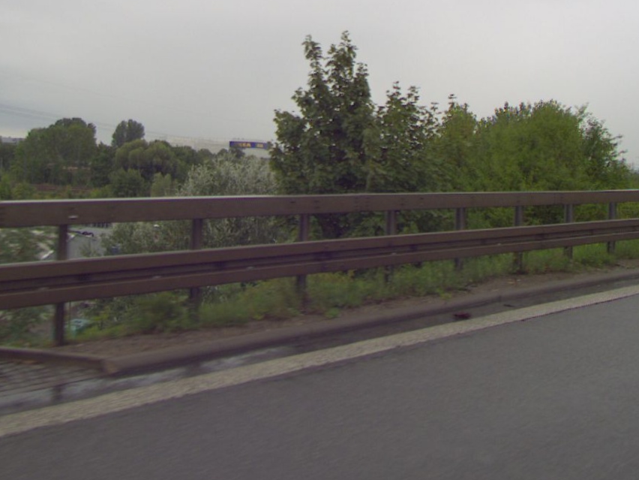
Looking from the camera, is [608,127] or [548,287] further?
[608,127]

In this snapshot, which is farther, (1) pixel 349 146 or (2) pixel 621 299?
(1) pixel 349 146

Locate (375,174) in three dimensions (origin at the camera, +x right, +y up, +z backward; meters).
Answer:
(0.99, 1.13, -13.43)

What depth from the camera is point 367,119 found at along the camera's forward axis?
14363 millimetres

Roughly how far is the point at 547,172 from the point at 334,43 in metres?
5.64

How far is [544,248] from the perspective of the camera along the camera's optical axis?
11.3 metres

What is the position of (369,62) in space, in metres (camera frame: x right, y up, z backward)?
(1.03, 3.55, -15.42)

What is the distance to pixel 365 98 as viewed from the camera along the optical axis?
15.2 meters

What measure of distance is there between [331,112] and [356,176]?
134 centimetres

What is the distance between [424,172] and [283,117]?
3.51 metres

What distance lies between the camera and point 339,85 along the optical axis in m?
15.2

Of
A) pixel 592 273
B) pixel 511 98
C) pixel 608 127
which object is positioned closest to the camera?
pixel 592 273

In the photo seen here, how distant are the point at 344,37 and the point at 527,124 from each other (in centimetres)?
500

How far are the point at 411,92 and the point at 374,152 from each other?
1984 mm

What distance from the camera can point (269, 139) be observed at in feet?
49.8

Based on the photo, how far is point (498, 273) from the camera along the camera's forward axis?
10.0 metres

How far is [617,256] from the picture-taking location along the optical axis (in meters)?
11.7

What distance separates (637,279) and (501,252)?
1.83 meters

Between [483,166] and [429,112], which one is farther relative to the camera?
[483,166]

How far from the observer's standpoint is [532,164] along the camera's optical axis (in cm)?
1721

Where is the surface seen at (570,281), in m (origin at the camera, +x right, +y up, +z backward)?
(3.10, -0.47, -9.80)

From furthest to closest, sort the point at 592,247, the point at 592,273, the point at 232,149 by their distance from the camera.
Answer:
the point at 232,149 → the point at 592,247 → the point at 592,273

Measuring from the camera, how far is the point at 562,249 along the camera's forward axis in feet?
37.1
